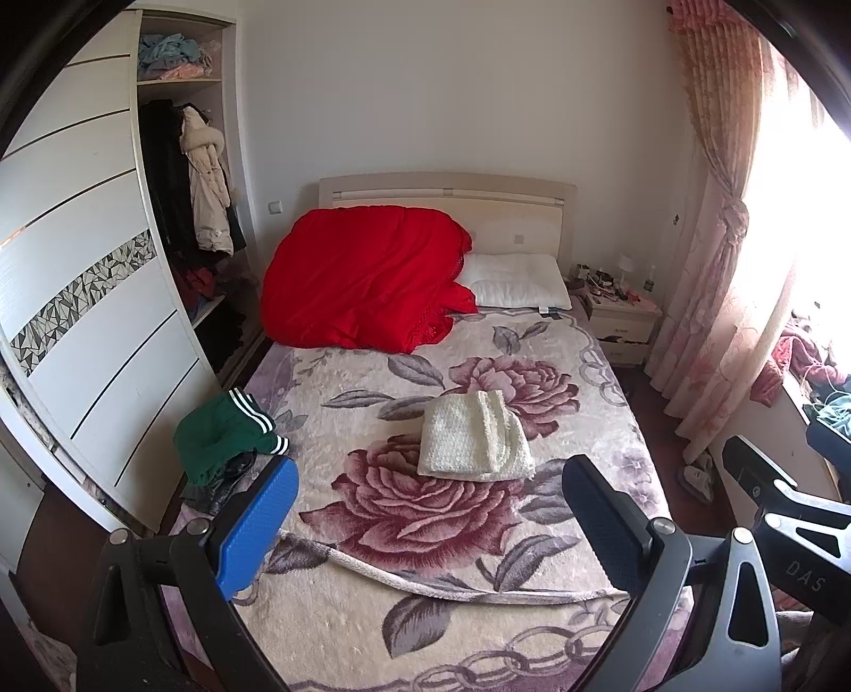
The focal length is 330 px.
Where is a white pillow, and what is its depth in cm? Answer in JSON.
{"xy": [515, 279], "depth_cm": 145.7}
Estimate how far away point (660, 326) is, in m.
1.570
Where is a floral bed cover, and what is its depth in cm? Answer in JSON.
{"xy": [425, 611], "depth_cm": 50.8}
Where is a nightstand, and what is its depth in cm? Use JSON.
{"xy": [621, 319], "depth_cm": 152.4}
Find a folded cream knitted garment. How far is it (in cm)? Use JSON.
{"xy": [475, 438], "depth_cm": 74.4}
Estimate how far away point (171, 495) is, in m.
1.069
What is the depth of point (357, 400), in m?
1.007
